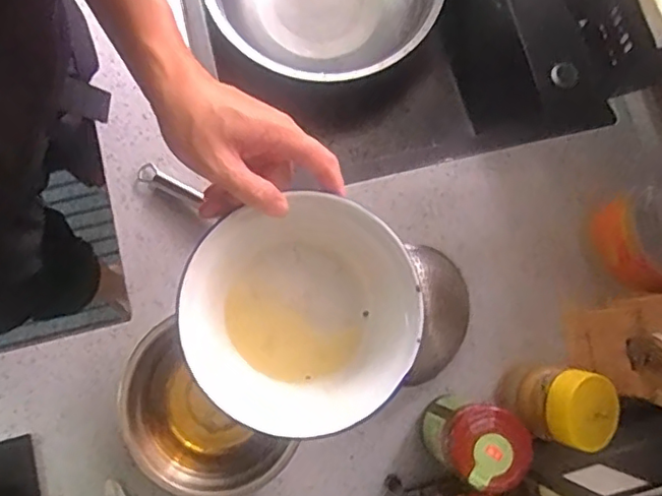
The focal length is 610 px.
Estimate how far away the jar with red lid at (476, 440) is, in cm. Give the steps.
Opposite edges: (431, 401), (523, 478)
True size ≈ 10.7 cm
Size in the image = sqrt((523 - 431)^2 + (478 - 401)^2) = 120 px
Depth = focal length * true size / size in the image = 610 * 10.7 / 120 = 54.4 cm
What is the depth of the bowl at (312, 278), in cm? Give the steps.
Opposite edges: (176, 315), (424, 315)
True size ≈ 19.0 cm
Size in the image = 424 - 176 = 248 px
Depth = focal length * true size / size in the image = 610 * 19.0 / 248 = 46.7 cm
